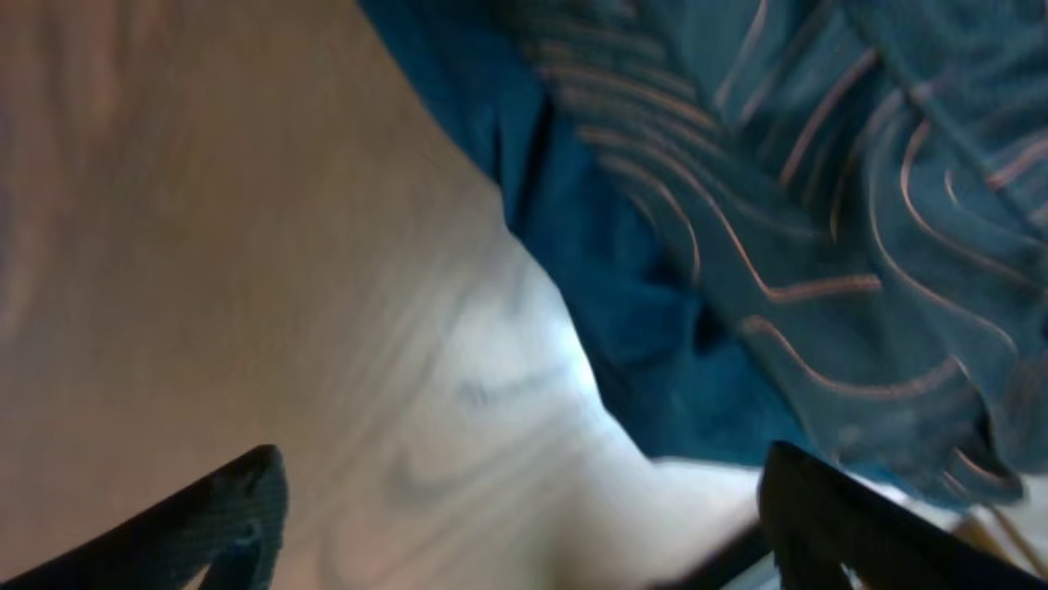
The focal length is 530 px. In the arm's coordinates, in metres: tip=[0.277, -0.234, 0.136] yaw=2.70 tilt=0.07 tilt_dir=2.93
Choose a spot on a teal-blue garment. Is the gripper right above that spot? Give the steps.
Teal-blue garment: at (758, 156)
Spot straight below the gripper: (497, 236)
Gap right in the image ≈ 0.082 m
Gap up in the image ≈ 0.043 m
Image right, in the arm's axes = (cos(yaw), sin(yaw)) = (cos(2.70), sin(2.70)) = (-0.904, 0.427)
Image up, in the arm's axes = (-sin(yaw), cos(yaw)) = (-0.427, -0.904)
Move = gap right × image right + gap up × image up = 0.082 × (-0.904, 0.427) + 0.043 × (-0.427, -0.904) = (-0.092, -0.004) m
New position = tip + move = (0.277, -0.234) + (-0.092, -0.004) = (0.185, -0.238) m
Distance to move = √((-0.092)² + (-0.004)²) = 0.092 m
Lined up (within 0.02 m)? 0.092 ≥ 0.02, so no
